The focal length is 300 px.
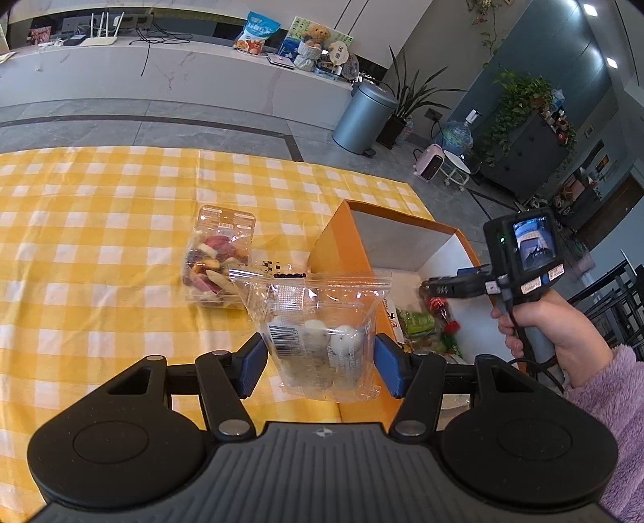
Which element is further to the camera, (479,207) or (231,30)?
(479,207)

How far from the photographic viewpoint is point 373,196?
1.999 ft

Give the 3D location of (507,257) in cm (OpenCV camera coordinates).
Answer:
(16.7, -1.0, 23.6)

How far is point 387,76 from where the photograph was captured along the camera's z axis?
1.738 meters

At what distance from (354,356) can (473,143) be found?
2.829 meters

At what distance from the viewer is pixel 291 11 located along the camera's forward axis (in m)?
1.216

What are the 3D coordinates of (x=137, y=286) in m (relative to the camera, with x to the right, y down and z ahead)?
(-0.204, 0.020, 0.284)

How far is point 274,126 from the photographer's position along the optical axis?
4.853 ft

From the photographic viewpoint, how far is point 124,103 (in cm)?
109.7

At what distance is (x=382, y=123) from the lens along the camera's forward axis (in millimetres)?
1544

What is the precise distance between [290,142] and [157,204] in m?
1.215

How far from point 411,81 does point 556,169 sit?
7.471ft

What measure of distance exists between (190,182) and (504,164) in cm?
285.9

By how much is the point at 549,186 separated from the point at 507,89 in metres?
2.065

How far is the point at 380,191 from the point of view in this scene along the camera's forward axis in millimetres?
635

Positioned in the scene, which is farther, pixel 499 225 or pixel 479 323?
pixel 479 323

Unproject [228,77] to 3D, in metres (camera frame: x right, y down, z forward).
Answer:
(-0.490, -0.988, 1.265)

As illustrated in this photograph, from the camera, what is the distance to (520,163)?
2390 millimetres

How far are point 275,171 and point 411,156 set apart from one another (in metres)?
1.872

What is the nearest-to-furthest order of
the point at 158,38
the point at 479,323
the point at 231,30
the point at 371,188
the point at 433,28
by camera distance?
the point at 479,323
the point at 371,188
the point at 158,38
the point at 231,30
the point at 433,28

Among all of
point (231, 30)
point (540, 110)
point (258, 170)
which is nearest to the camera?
point (258, 170)

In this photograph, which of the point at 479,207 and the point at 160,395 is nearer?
the point at 160,395

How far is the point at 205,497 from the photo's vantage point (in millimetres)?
38
